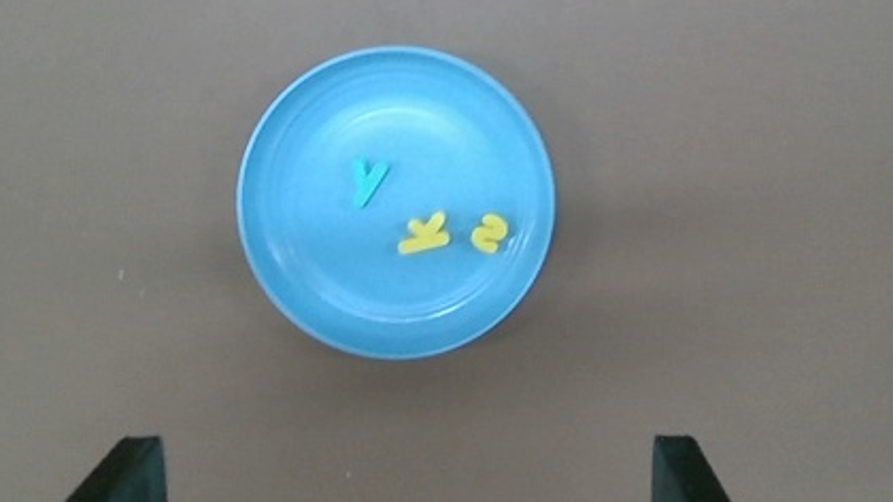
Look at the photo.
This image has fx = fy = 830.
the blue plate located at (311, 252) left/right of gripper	left
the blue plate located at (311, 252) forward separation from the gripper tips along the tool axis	36.5 cm
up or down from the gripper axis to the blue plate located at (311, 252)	down
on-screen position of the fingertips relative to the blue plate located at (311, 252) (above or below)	below
